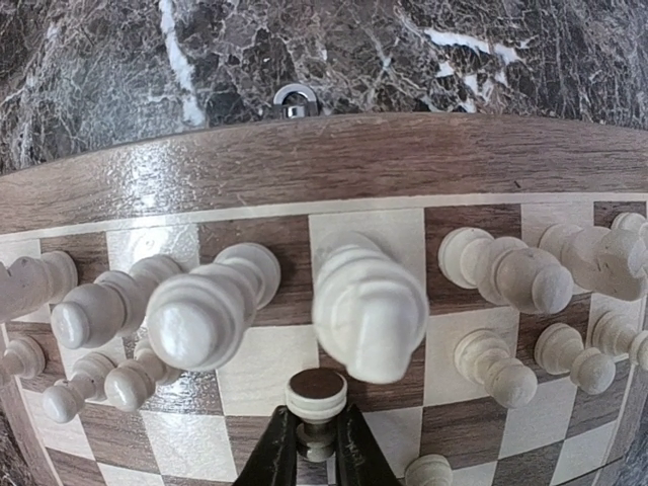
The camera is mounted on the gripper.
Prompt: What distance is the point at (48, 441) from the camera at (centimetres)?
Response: 10.1 centimetres

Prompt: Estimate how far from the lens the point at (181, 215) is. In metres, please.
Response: 0.090 metres

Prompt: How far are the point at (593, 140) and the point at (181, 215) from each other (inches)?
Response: 5.1 inches

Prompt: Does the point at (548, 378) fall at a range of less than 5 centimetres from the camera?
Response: no

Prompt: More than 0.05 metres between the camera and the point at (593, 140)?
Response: yes

